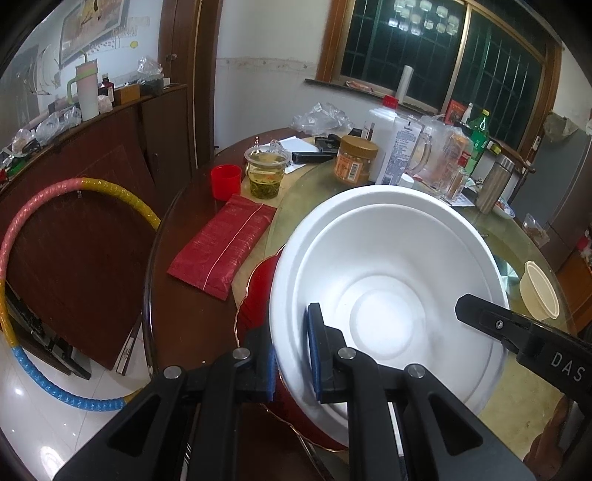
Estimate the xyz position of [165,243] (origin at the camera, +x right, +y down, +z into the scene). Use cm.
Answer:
(-18.1, -1.0, 28.8)

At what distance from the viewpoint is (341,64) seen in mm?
1189

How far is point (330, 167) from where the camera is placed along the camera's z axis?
0.49 metres

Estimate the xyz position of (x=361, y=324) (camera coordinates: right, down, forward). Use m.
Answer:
(0.045, 0.049, 0.141)

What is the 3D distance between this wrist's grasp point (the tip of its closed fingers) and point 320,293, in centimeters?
1.9

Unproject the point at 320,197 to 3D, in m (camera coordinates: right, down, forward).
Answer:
(0.049, -0.098, 0.408)

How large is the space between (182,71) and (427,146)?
1330 millimetres

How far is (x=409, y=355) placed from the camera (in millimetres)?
134

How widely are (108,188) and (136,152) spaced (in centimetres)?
29.0

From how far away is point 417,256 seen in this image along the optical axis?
0.15m

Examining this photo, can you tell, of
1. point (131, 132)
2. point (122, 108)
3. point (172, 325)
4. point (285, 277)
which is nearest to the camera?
point (285, 277)

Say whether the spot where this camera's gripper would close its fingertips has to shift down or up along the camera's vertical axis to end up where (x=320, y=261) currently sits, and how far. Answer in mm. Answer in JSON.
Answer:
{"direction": "up", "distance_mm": 29}

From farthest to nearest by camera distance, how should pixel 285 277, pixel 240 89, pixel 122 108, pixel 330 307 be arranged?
1. pixel 240 89
2. pixel 122 108
3. pixel 330 307
4. pixel 285 277

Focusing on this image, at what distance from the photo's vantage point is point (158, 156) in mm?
978

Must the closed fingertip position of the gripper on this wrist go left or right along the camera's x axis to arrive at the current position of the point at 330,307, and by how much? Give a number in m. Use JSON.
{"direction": "right", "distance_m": 0.023}

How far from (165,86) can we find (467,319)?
146.8 centimetres

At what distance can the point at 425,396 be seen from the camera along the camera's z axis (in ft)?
0.17

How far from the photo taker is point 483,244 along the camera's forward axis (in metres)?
0.11

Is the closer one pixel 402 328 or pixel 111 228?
pixel 402 328

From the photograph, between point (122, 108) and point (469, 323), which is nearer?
point (469, 323)

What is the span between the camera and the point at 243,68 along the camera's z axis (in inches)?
48.29

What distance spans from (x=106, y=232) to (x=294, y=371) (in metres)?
0.97

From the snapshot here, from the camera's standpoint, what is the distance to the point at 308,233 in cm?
11.2

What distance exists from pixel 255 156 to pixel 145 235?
86.4cm

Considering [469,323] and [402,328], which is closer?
[469,323]

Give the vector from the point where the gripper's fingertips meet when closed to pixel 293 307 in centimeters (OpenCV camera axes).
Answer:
(0.0, -1.0, -3.2)

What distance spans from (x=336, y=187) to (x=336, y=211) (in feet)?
1.11
